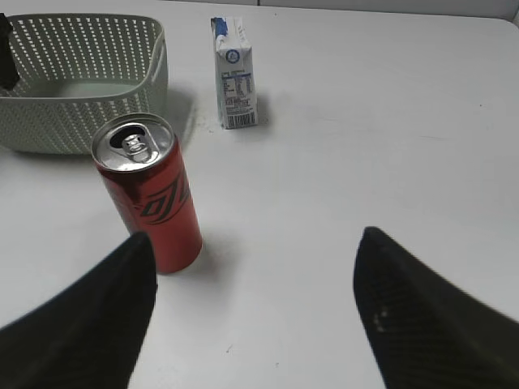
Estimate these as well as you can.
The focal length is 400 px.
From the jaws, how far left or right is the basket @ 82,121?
Left 0.164 m
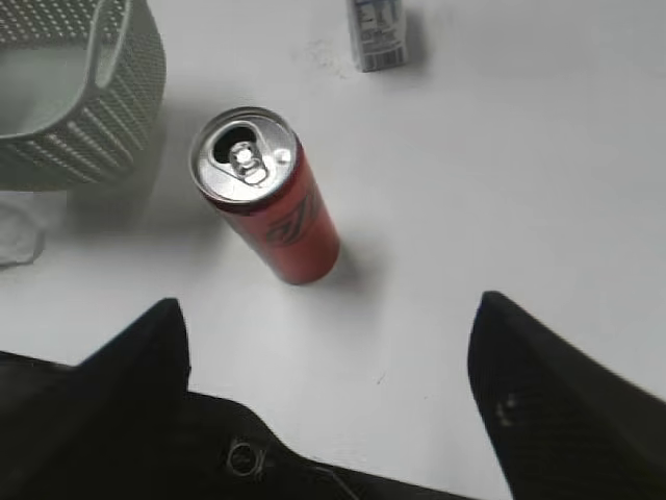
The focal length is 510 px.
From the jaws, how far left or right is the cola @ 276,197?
Left 0.025 m
